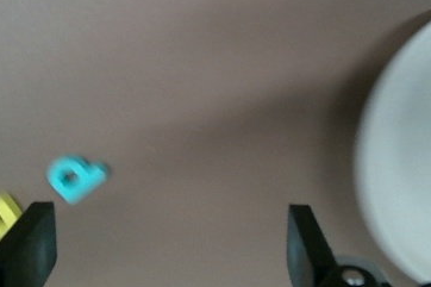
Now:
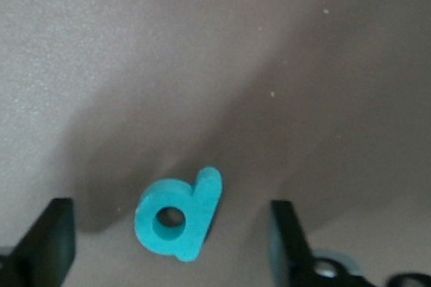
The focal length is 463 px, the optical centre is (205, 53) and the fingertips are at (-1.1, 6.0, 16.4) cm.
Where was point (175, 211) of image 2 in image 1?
[74, 174]
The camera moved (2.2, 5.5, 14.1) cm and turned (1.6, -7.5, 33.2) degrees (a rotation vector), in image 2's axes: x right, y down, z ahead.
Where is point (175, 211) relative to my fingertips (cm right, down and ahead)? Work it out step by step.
In image 1: (74, 174)
Lens distortion: small
Corrected for the turn = (74, 174) rotated by (-1.6, 7.5, -33.2) degrees = (223, 220)
Disparity in x = 223 - 175 = 48 px
Pixels from centre = 223 - 205 = 18 px
Depth = (focal length * move right - pixels from centre * move ahead) / disparity = (463 * 2.2 - 18 * 14.1) / 48 = (1018.6 - 253.8) / 48 = 764.8 / 48 = 15.9 cm
Right of the camera = (x - centre x) * depth / focal length = (175 - 205) * 15.9 / 463 = -1.0 cm
Down from the camera = (y - centre y) * depth / focal length = (211 - 53) * 15.9 / 463 = 5.4 cm
Offset = (right, down, depth) - fingertips = (-1.0, 5.4, 15.9) - (-1.1, 6.0, 16.4) = (0.1, -0.6, -0.5) cm
Between the fingers? yes
